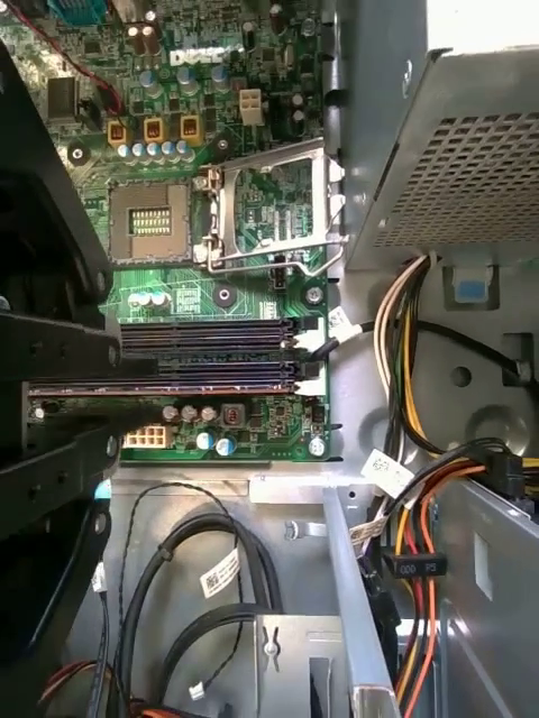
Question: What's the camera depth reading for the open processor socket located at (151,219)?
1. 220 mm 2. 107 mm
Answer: 1.

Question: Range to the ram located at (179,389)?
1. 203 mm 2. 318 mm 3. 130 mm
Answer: 1.

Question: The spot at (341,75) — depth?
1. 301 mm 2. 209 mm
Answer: 2.

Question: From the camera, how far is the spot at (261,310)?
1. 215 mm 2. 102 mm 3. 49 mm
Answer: 1.

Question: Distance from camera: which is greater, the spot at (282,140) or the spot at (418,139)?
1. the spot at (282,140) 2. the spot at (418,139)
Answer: 1.

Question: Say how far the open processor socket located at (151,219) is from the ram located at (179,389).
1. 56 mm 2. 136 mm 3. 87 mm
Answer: 3.

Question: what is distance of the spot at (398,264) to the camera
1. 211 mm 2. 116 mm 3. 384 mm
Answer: 1.

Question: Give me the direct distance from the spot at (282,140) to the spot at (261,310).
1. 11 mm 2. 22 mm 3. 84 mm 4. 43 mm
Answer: 3.

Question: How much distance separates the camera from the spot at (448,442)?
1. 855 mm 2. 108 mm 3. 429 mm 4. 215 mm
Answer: 4.

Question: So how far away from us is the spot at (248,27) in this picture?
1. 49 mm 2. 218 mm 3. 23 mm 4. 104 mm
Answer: 2.

